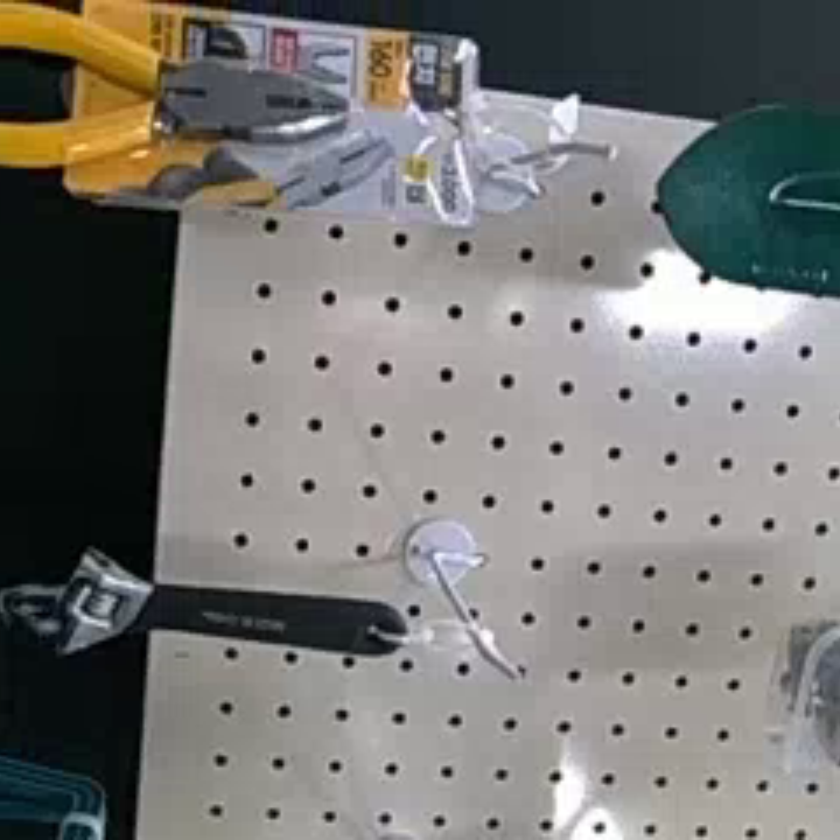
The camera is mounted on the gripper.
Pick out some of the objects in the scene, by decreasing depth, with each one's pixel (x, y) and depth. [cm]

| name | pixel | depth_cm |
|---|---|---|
| white pegboard hook | [442, 551] | 35.8 |
| clear plastic package | [400, 155] | 25.6 |

